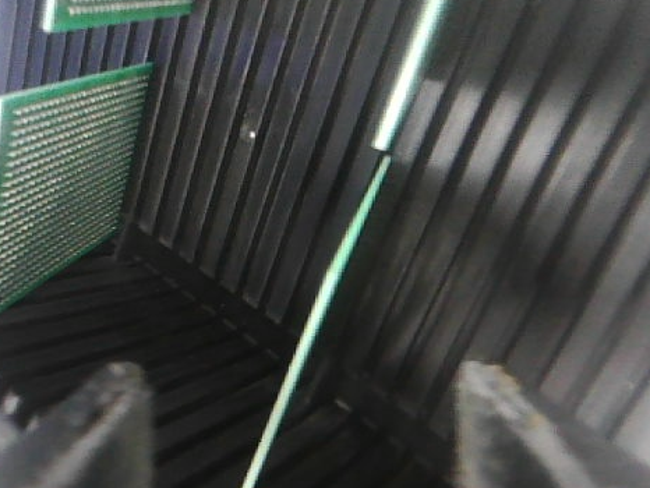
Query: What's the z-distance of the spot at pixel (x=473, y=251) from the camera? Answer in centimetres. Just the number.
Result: 16.8
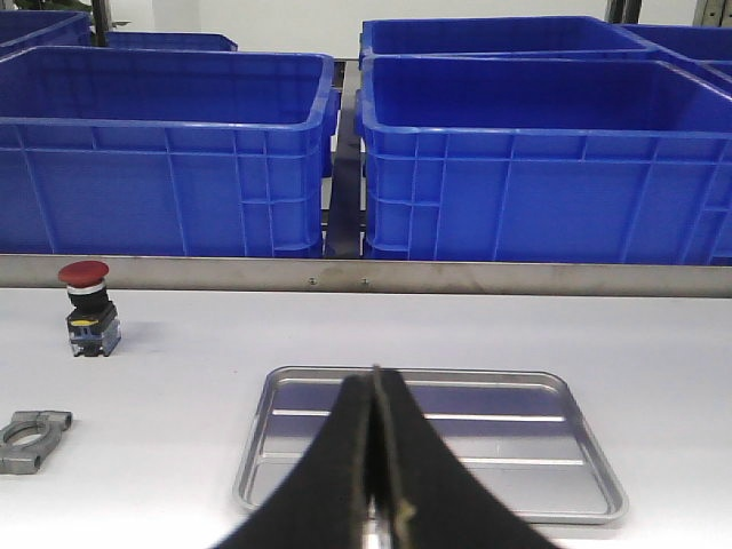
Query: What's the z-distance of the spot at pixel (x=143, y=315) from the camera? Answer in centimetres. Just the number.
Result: 55.7
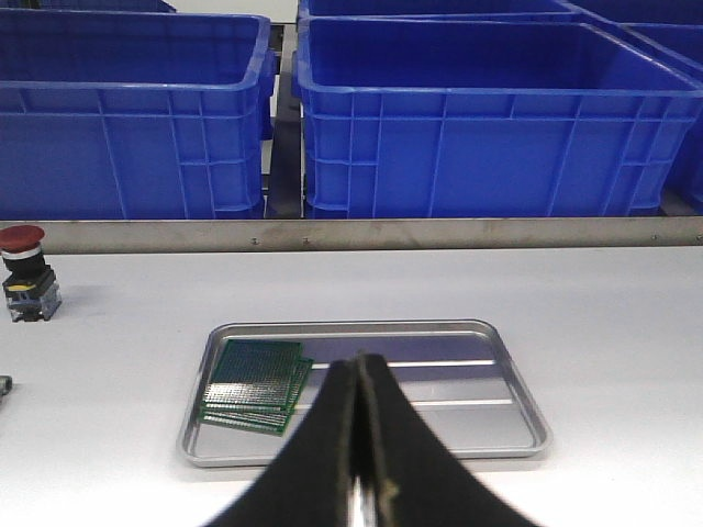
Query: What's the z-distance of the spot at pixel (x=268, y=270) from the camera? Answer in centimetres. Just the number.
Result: 55.7
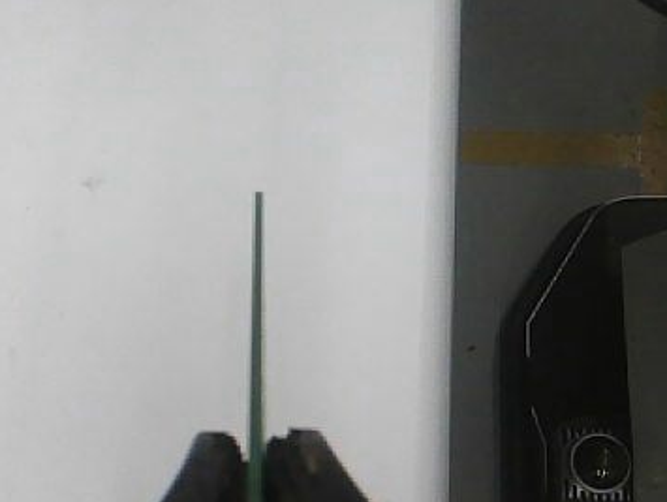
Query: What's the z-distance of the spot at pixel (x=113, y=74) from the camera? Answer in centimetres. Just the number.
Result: 30.0
